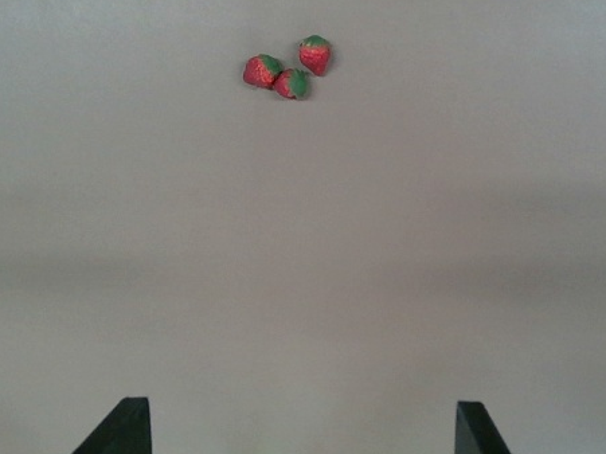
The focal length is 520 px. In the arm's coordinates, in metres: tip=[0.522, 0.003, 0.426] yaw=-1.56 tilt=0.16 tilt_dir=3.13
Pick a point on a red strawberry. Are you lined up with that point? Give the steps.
Red strawberry: at (316, 50)
Spot straight below the gripper: (329, 173)
Offset right in the picture ~ -0.011 m
Offset up in the picture ~ 0.128 m
Picture right, in the arm's axes = (cos(yaw), sin(yaw)) = (cos(-1.56), sin(-1.56)) = (0.011, -1.000)
Picture up, in the arm's axes = (-sin(yaw), cos(yaw)) = (1.000, 0.011)
Move = offset right * picture right + offset up * picture up = -0.011 * (0.011, -1.000) + 0.128 * (1.000, 0.011) = (0.128, 0.012) m
New position = tip + move = (0.522, 0.003) + (0.128, 0.012) = (0.650, 0.015) m
Length of the move = sqrt(0.128**2 + 0.012**2) = 0.129 m
Lined up (within 0.02 m)? 0.129 >= 0.02, so no
